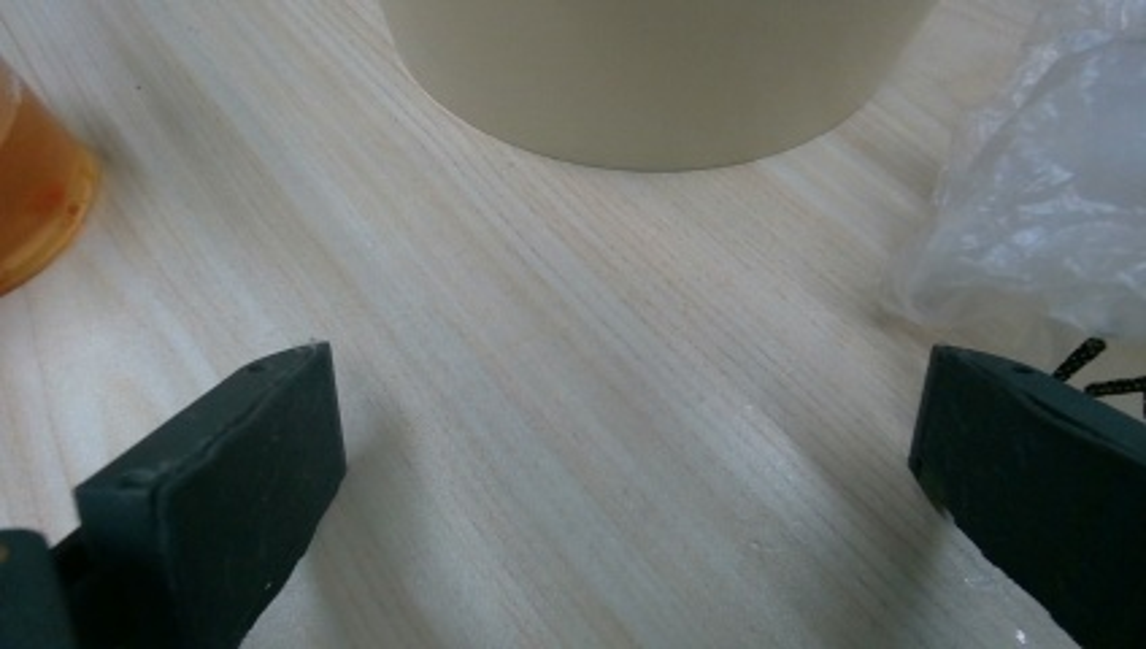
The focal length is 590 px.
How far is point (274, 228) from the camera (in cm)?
11.9
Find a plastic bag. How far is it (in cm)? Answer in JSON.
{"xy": [1028, 252], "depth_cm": 6.9}
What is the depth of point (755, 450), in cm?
9.8
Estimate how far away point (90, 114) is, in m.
0.134
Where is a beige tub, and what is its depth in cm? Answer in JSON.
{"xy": [631, 85], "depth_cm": 10.4}
